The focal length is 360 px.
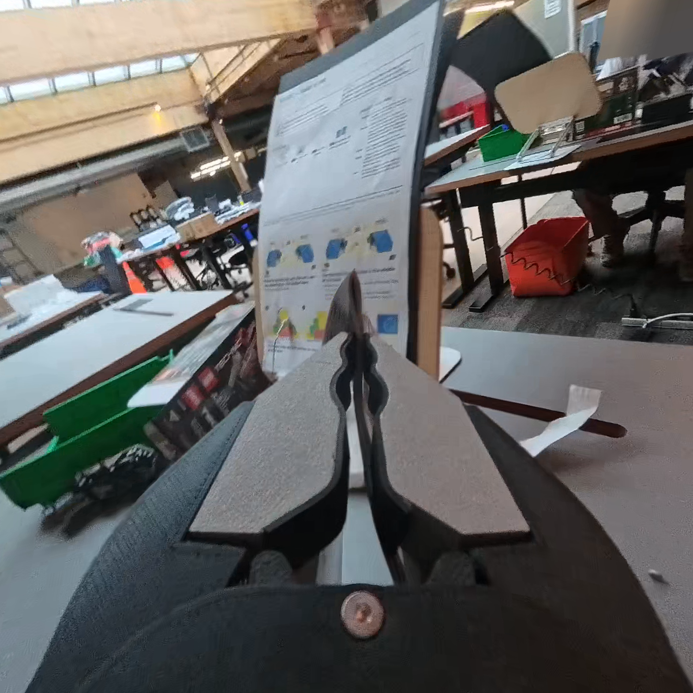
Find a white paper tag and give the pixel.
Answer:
(556, 423)

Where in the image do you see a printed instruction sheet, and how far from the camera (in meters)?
[350, 166], 0.465 meters

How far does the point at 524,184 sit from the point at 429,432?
1.757 metres

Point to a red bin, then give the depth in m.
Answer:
(547, 258), 1.776 m

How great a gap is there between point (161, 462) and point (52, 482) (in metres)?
0.171

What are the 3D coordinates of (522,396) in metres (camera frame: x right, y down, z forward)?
(0.227, 0.066, 0.444)

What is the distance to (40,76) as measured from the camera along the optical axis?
444.1 cm

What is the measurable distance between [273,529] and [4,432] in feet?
3.626

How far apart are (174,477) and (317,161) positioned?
51.6cm

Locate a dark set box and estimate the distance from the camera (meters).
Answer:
(212,382), 0.558 meters

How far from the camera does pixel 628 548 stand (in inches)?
10.37

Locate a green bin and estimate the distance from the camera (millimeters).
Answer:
[88,432], 590 millimeters

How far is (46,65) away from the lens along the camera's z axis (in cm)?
443.8

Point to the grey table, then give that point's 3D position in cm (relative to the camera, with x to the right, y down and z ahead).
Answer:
[625,519], at (23.7, 14.8, 28.1)

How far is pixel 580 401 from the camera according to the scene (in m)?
0.390

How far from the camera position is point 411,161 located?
399 millimetres

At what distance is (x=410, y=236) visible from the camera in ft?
1.303

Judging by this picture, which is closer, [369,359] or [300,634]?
[300,634]

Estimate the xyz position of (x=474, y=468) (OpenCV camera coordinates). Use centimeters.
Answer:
(2.8, 2.7, 7.4)

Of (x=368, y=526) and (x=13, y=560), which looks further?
(x=13, y=560)

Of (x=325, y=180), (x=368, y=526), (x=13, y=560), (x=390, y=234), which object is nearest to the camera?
(x=368, y=526)

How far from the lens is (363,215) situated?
44.3 cm

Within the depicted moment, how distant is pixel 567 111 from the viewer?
50.94 inches
